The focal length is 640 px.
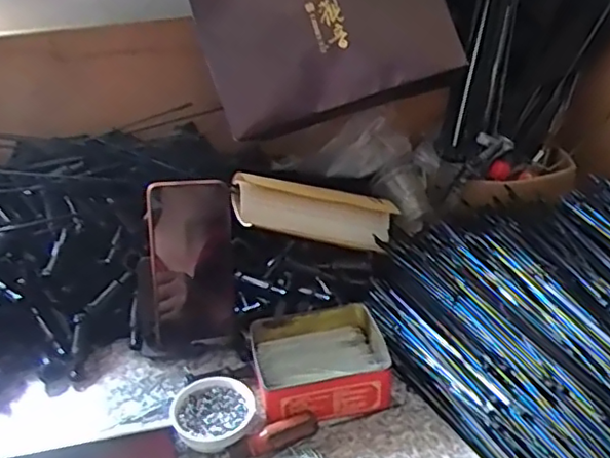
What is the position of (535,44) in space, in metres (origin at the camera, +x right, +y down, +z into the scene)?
(0.298, -0.238, 0.828)

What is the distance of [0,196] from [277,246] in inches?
12.82

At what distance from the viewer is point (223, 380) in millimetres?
608

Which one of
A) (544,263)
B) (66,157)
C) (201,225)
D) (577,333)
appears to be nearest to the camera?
(577,333)

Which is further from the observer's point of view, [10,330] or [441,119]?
[441,119]

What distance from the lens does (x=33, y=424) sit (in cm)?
63.1

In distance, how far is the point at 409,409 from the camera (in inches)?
23.66

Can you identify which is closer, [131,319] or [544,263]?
[544,263]

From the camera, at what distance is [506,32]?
81.8 cm

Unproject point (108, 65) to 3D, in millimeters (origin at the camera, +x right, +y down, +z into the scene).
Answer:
(-261, -217, 850)

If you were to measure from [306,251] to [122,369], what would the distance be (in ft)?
0.792

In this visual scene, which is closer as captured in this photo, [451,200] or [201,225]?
[451,200]

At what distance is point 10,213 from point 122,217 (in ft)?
0.445

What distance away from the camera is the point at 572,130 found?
0.854 metres

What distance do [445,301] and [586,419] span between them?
0.642 ft

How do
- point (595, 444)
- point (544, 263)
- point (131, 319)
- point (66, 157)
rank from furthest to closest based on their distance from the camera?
1. point (66, 157)
2. point (131, 319)
3. point (544, 263)
4. point (595, 444)

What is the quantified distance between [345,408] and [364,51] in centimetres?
40.0

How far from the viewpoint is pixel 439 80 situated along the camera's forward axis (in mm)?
810

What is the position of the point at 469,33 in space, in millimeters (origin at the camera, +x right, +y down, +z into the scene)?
(212, -251, 823)

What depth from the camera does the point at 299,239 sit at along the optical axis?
753 millimetres

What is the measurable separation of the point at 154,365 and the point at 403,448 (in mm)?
272

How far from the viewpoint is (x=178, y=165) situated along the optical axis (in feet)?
2.734

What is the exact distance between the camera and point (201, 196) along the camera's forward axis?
1263 mm
